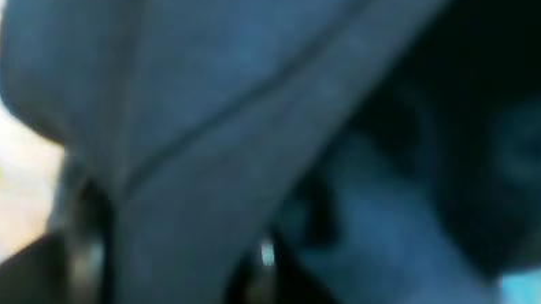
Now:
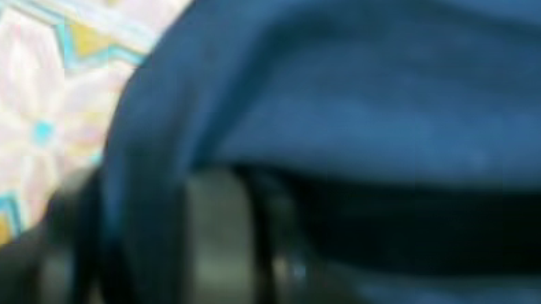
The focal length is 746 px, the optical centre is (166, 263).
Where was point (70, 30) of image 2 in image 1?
out of view
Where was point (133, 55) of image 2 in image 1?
out of view
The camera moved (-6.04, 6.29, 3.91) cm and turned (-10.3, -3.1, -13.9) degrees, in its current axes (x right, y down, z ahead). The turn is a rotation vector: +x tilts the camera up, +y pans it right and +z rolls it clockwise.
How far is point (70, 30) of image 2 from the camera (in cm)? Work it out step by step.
Match in image 1: out of view, so can't triangulate
Estimated depth ≈ 24.1 cm
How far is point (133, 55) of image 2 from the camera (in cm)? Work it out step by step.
Match in image 1: out of view, so can't triangulate
Estimated depth ≈ 23.4 cm
